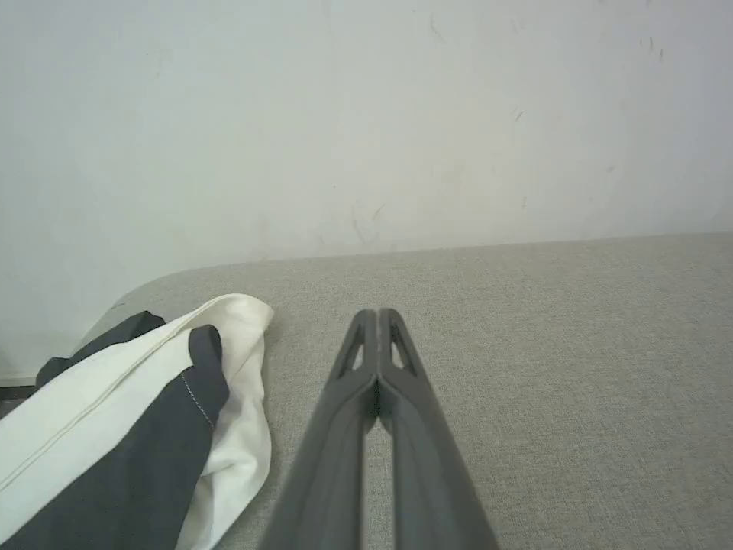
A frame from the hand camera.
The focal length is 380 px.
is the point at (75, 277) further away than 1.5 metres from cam No.
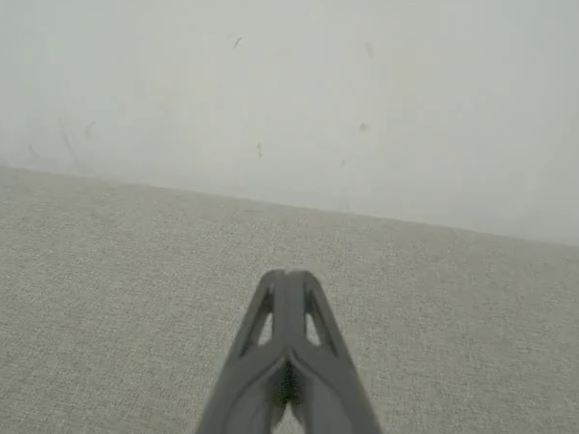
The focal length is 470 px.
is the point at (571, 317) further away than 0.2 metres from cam Yes.
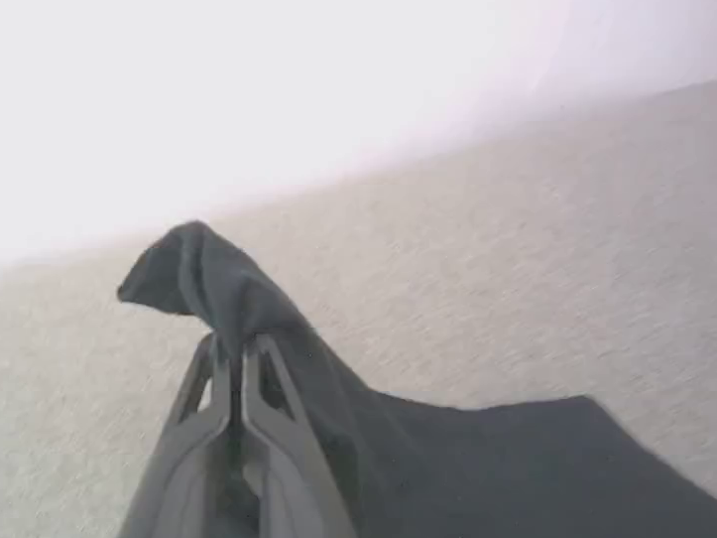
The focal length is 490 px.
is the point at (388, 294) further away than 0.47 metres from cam No.
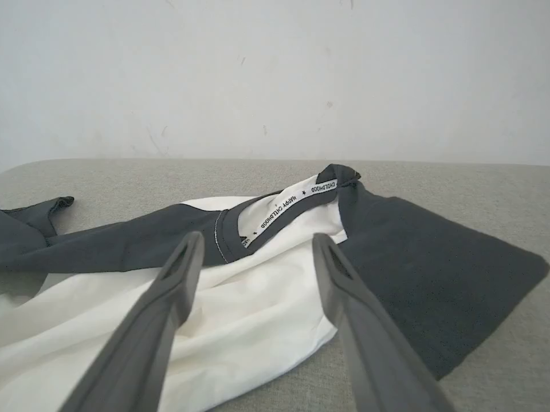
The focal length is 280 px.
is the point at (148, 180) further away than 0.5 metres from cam No.
